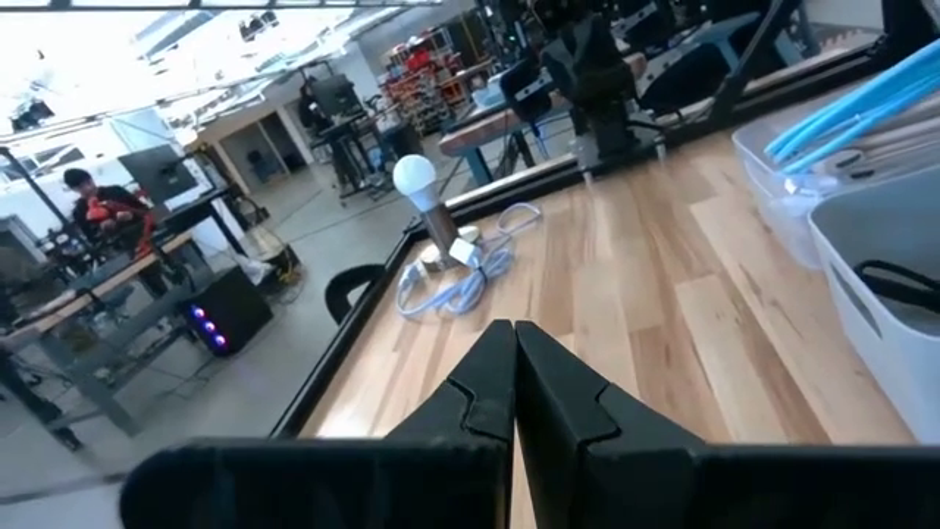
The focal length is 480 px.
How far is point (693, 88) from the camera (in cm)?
205.4
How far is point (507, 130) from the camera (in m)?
1.81
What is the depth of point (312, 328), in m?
3.30
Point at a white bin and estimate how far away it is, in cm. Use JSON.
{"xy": [876, 222], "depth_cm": 27.3}
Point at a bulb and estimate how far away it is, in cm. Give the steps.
Location: (413, 175)
Edge pixels: (399, 161), (440, 201)
Size in the image = sqrt((440 - 399)^2 + (201 - 161)^2) = 57 px
Physical size ≈ 7.8 cm
Depth = focal length * physical size / size in the image = 480 * 7.8 / 57 = 65.7 cm
